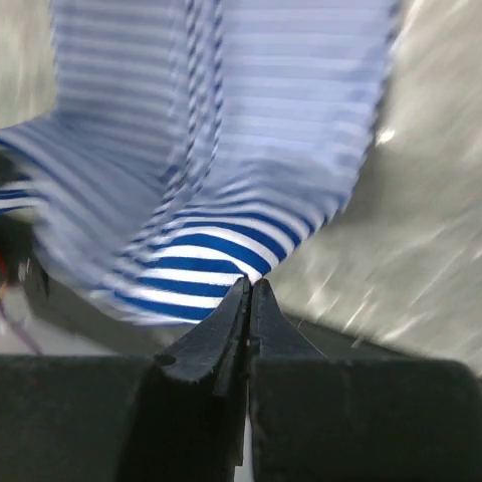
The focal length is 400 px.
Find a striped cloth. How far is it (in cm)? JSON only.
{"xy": [202, 141], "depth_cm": 22.5}
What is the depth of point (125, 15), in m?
0.22
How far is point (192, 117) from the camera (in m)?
0.22
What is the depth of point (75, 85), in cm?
25.2
